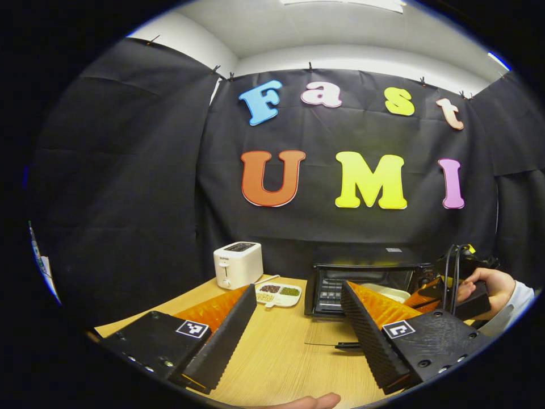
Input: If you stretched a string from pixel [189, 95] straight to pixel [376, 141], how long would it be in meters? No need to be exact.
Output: 0.94
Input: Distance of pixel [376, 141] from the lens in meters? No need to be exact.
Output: 0.71
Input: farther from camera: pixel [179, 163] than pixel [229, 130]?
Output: No
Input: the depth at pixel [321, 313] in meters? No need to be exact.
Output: 0.37
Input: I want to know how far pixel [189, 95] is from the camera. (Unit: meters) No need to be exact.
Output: 0.65
